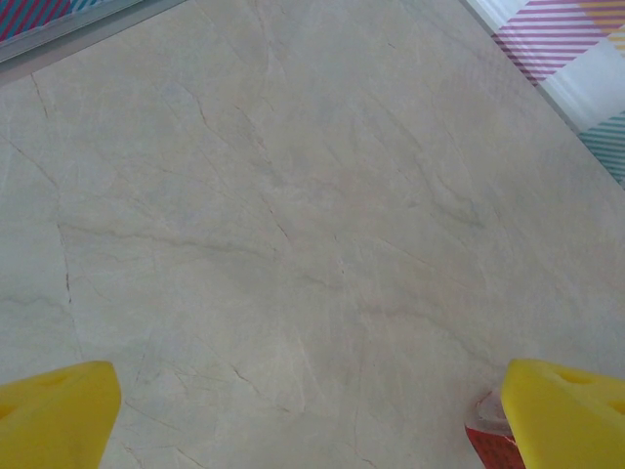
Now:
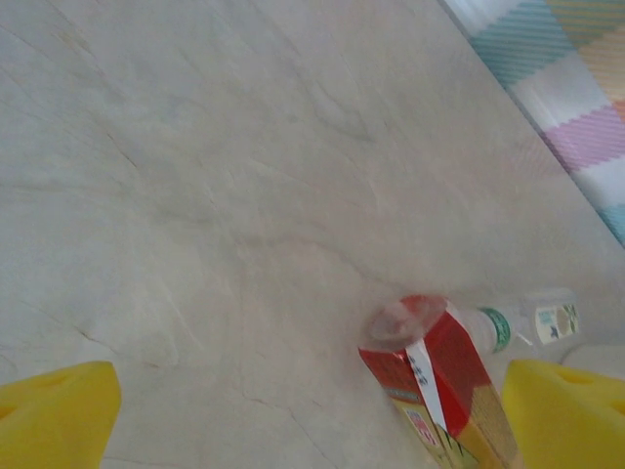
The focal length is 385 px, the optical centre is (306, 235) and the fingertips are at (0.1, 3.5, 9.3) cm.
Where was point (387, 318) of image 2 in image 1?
[494, 400]
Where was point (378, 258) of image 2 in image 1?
[485, 339]
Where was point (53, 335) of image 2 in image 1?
[215, 369]
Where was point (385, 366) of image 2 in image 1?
[493, 450]
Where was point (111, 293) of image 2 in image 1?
[260, 341]
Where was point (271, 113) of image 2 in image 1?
[396, 199]
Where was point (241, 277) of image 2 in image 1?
[362, 340]
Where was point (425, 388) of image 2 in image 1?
out of view
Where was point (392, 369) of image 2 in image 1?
[501, 454]
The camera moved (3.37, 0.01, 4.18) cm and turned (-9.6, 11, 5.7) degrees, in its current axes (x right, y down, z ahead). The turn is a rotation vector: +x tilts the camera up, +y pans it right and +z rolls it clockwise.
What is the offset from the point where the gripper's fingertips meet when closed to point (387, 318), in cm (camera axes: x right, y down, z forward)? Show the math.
In image 1: (494, 400)
Lens distortion: small, but the shift is too small to rely on once the turn is undone
Depth by eye ≈ 29.7 cm
Right of the camera = (x - centre x) × depth / focal length = (387 - 306) × 29.7 / 385 = 6.2 cm
Down from the camera = (y - centre y) × depth / focal length = (318 - 235) × 29.7 / 385 = 6.4 cm
From the fingertips = (right, down, depth) - fingertips = (6.2, 6.4, 29.7) - (0.1, 3.5, 9.3) = (6.1, 2.9, 20.4) cm
Between the fingers? no
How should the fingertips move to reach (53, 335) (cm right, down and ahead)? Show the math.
In image 1: (215, 369)
Lens distortion: small
With the camera's turn undone = (215, 369) rotated by (9.6, -11, -5.7) degrees = (150, 318)
Shift in x = 150 - 53 = 97 px
Pixels from centre = 150 - 306 = -156 px
Depth = (focal length × move right - pixels from centre × move ahead) / shift = (385 × 3.37 - (-156) × 4.18) / 97 = (1297.45 - (-652.08)) / 97 = 1949.53 / 97 = 20.1 cm
Right of the camera ≈ -13.4 cm
Down from the camera ≈ 5.3 cm
From the fingertips = (right, down, depth) - fingertips = (-13.4, 5.3, 20.1) - (0.1, 3.5, 9.3) = (-13.5, 1.8, 10.8) cm
Between the fingers? no
